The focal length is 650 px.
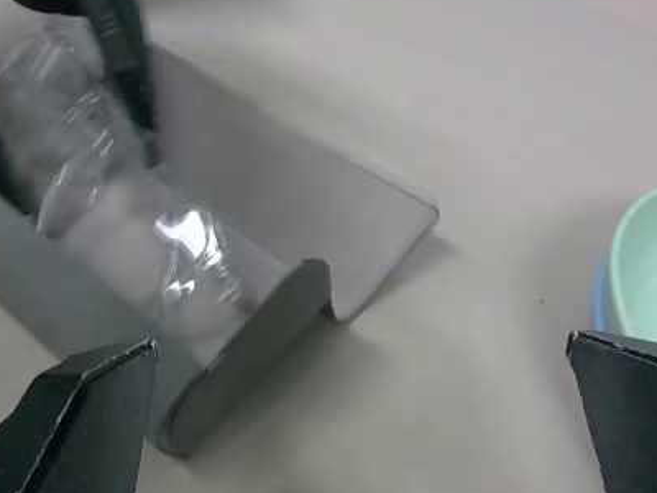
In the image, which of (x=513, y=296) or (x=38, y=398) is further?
(x=513, y=296)

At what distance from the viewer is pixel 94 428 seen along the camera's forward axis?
0.074 m

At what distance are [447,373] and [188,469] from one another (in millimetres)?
77

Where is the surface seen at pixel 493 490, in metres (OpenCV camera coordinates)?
(0.040, 0.059, 0.157)

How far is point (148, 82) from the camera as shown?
19.9 cm

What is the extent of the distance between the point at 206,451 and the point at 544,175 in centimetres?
18.4

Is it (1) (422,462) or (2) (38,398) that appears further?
(1) (422,462)

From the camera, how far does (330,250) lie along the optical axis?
213mm

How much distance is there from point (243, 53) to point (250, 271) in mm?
143

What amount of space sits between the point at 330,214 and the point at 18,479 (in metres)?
0.169

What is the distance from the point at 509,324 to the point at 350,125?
0.362 ft

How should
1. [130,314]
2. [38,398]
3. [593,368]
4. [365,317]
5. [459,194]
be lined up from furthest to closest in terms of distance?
[459,194], [365,317], [130,314], [593,368], [38,398]

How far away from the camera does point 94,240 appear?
186 millimetres

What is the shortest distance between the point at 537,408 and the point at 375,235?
0.076 m

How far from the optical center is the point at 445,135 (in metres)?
0.281

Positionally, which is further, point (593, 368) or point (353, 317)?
point (353, 317)

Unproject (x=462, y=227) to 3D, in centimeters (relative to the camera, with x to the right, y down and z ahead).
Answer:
(4.6, -0.6, 23.1)

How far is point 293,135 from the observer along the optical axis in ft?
0.806

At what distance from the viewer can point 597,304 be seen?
201mm

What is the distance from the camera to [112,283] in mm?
173

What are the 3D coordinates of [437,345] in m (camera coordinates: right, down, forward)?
(0.032, 0.029, 0.189)

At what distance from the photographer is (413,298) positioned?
0.659 ft

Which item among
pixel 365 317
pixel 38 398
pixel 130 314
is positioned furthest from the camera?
pixel 365 317
